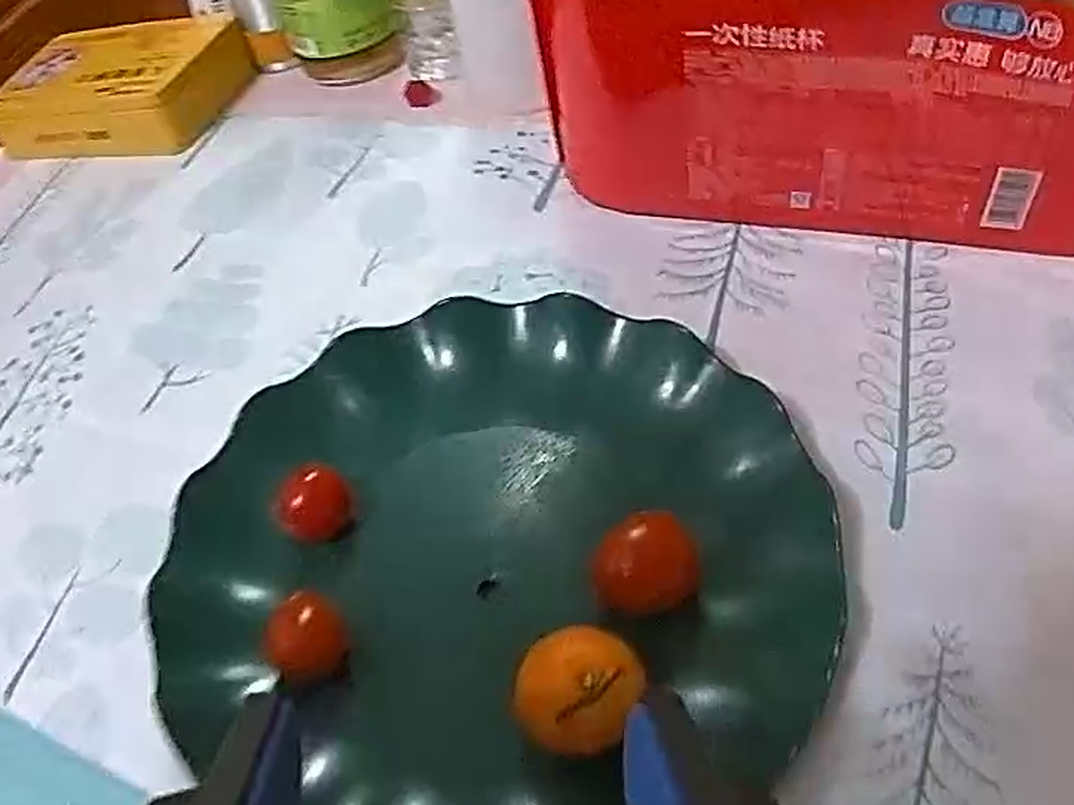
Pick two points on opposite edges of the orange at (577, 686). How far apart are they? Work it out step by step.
Physical size ≈ 3.9 cm
Edges: (545, 749), (606, 631)
Size in pixels = √((606 - 545)² + (749 - 631)²) = 133 px
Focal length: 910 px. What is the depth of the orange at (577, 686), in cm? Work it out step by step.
Depth = focal length · physical size / size in pixels = 910 · 3.9 / 133 = 26.7 cm
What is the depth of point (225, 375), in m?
0.409
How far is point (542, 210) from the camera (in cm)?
43.7
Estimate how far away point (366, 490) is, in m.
0.353
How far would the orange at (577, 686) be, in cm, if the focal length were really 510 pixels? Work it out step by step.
Depth = focal length · physical size / size in pixels = 510 · 3.9 / 133 = 15.0 cm
